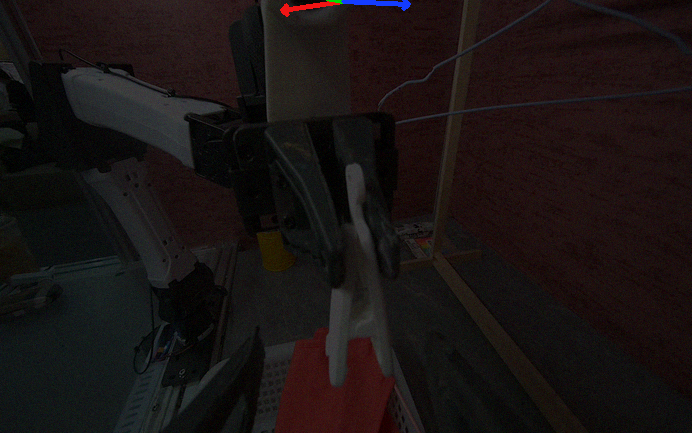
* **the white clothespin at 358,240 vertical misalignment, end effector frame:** Up: 43 millimetres
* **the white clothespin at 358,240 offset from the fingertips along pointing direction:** 7 millimetres
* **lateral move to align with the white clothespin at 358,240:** Right: 5 millimetres
